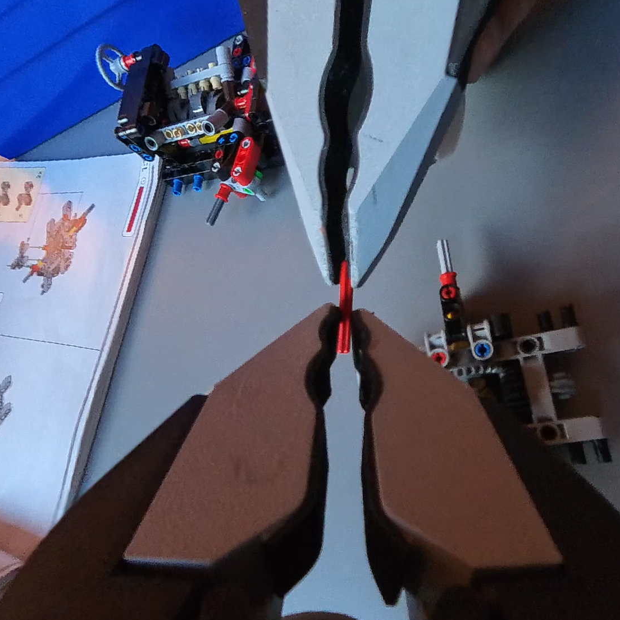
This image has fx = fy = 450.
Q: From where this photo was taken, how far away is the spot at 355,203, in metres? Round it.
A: Maybe 0.14m.
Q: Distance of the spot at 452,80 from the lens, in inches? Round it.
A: About 5in from the camera.
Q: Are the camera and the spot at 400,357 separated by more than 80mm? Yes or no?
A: Yes
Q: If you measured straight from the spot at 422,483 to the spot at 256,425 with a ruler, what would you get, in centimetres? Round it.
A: Roughly 3cm.
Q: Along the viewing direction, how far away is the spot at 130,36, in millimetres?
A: 312mm.
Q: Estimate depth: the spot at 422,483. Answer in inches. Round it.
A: 3in, roughly.
